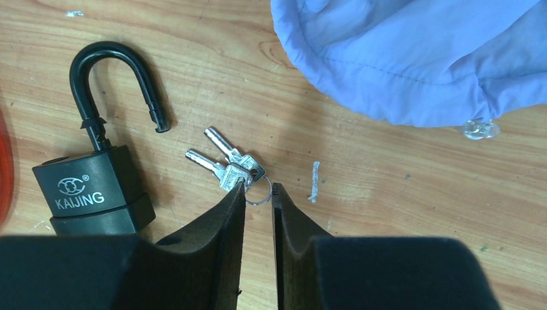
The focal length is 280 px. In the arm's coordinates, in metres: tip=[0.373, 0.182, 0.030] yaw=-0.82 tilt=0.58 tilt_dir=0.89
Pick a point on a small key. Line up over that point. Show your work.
Small key: pixel (244, 161)
Spot straight below the gripper: (262, 181)
Error right in the image: about -0.010 m
Error up in the image: about 0.012 m
Image right, in the arm's axes = (cos(yaw), sin(yaw)) = (cos(-0.82), sin(-0.82)) = (0.682, -0.731)
Image up, in the arm's axes = (-sin(yaw), cos(yaw)) = (0.731, 0.682)
Move = error right * image right + error up * image up = -0.010 * (0.682, -0.731) + 0.012 * (0.731, 0.682) = (0.002, 0.015) m
Target = tip + move = (0.373, 0.182) + (0.002, 0.015) = (0.375, 0.197) m
Distance to move = sqrt(0.002^2 + 0.015^2) = 0.015 m
Lined up before moving (within 0.02 m)? 0.015 < 0.02, so yes
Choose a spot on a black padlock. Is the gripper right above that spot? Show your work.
Black padlock: pixel (97, 199)
Spot straight below the gripper: (262, 181)
Error right in the image: about -0.086 m
Error up in the image: about -0.004 m
Image right, in the arm's axes = (cos(yaw), sin(yaw)) = (cos(-0.82), sin(-0.82)) = (0.682, -0.731)
Image up, in the arm's axes = (-sin(yaw), cos(yaw)) = (0.731, 0.682)
Move = error right * image right + error up * image up = -0.086 * (0.682, -0.731) + (-0.004) * (0.731, 0.682) = (-0.062, 0.060) m
Target = tip + move = (0.373, 0.182) + (-0.062, 0.060) = (0.311, 0.242) m
Distance to move = sqrt((-0.062)^2 + 0.060^2) = 0.086 m
Lined up (within 0.02 m)? 0.086 >= 0.02, so no
